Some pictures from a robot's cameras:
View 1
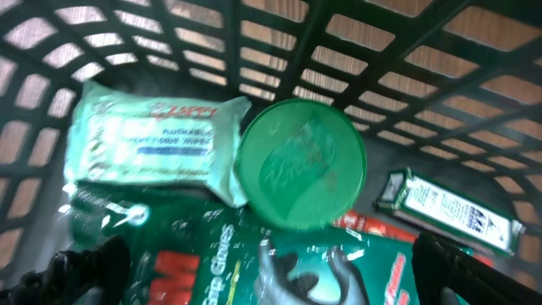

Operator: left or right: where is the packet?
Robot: left
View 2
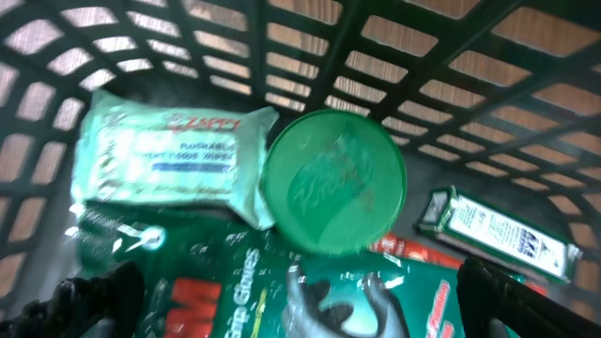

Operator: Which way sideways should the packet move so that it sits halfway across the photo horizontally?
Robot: right
